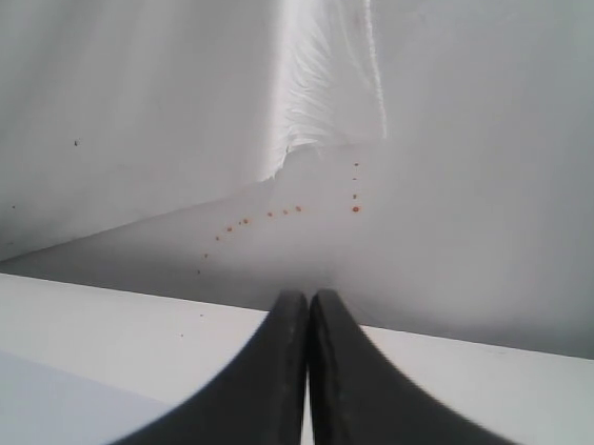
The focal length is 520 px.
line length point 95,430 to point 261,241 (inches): 13.4
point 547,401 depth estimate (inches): 22.6
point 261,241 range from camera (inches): 29.7
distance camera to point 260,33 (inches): 24.7
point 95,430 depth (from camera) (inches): 19.2
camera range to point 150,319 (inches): 26.5
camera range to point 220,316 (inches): 27.3
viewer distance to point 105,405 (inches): 20.4
